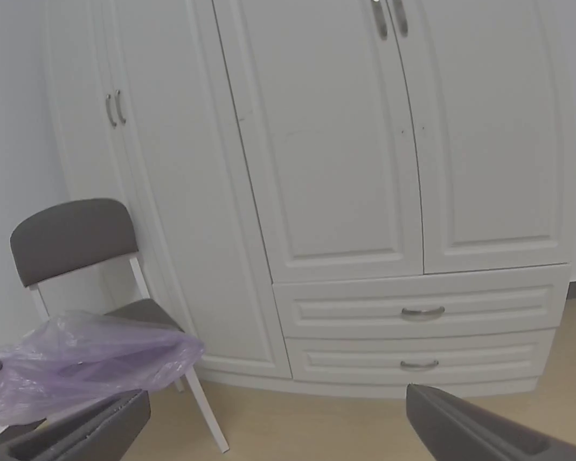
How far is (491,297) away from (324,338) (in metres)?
0.464

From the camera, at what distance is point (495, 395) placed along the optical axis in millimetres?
670

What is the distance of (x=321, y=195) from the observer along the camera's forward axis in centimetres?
66.5

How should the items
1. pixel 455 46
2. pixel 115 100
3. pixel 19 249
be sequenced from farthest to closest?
pixel 115 100
pixel 19 249
pixel 455 46

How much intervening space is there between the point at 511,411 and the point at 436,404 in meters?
0.944

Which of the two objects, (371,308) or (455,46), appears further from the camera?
(371,308)

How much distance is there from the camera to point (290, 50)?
1.930 ft

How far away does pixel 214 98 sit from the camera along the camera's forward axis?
668mm

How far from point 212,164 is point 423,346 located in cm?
75.8

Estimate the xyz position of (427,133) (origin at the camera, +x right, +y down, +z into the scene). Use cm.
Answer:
(30.2, -21.2, 56.1)

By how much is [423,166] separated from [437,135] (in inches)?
2.95

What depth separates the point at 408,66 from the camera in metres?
0.533

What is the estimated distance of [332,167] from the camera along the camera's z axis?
0.640m

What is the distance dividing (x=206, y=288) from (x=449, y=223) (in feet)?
2.300

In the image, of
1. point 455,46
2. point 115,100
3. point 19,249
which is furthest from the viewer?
point 115,100

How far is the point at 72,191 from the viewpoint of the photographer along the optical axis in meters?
0.914

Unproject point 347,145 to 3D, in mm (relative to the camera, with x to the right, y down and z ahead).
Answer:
(136, -191, 617)

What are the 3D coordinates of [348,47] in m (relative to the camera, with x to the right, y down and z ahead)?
(0.135, -0.403, 0.554)

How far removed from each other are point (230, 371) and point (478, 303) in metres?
0.830

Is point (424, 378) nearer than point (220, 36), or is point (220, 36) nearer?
point (220, 36)

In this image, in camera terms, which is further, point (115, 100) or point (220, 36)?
point (115, 100)

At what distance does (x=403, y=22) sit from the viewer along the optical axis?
1.659ft

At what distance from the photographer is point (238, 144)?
685 mm
